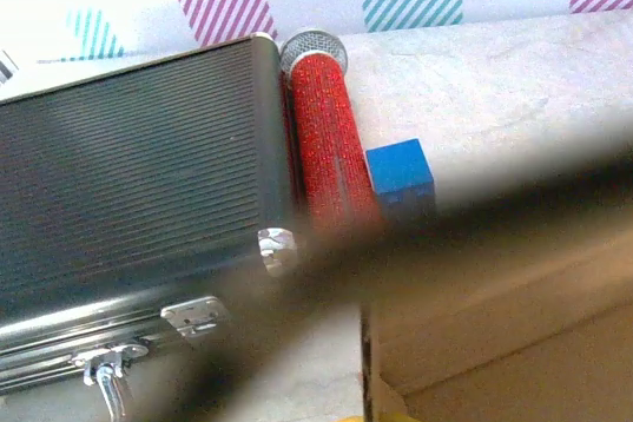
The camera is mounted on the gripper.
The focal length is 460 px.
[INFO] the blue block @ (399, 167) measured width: 3 centimeters
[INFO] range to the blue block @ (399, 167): 26 centimeters
